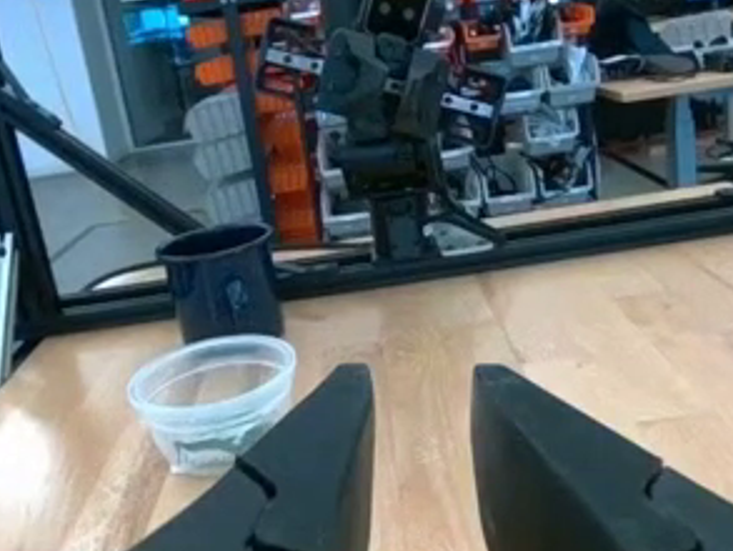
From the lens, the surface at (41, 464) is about 1.7 feet away.
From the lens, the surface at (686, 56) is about 8.3 feet away.
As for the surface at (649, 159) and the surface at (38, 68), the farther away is the surface at (38, 68).
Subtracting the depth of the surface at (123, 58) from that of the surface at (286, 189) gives -8.3 feet.
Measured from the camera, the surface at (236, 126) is 9.4 feet away.
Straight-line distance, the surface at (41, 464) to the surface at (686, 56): 8.1 feet.
